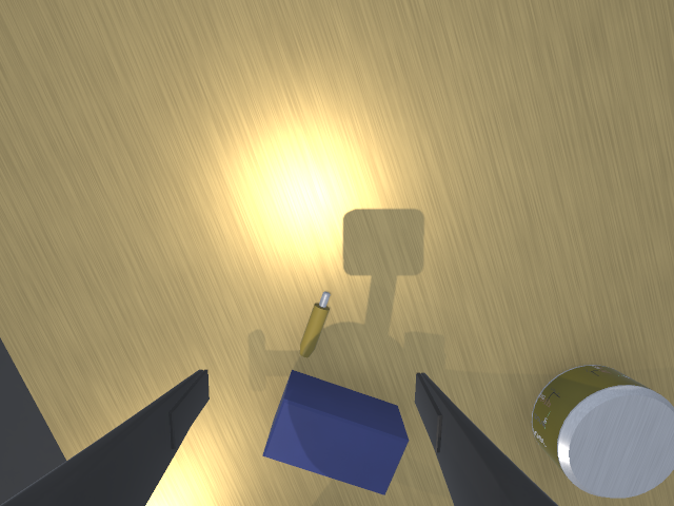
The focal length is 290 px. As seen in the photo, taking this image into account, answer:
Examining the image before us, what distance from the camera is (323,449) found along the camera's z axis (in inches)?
7.42

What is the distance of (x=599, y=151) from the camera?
0.20 metres

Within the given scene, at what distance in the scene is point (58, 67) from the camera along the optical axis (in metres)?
0.19

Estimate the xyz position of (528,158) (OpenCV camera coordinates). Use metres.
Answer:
(0.135, -0.066, 0.201)

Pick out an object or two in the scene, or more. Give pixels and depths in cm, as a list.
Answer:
- block [337, 433]: 18.7 cm
- can [606, 431]: 19.1 cm
- plug [315, 326]: 20.5 cm

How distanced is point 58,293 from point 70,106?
0.13 m

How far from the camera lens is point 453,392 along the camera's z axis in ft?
0.74

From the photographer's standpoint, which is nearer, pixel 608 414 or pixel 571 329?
pixel 608 414

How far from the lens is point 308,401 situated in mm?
191

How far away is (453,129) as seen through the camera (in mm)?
199

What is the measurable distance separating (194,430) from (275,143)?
9.07 inches

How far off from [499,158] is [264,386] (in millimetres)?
242

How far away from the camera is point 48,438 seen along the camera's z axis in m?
1.25

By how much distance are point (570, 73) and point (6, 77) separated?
0.38m

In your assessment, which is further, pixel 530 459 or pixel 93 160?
pixel 530 459

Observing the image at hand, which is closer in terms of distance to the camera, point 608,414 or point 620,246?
point 608,414

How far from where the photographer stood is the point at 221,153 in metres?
0.20

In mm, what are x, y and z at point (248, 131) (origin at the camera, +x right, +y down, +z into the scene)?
(-62, -84, 198)
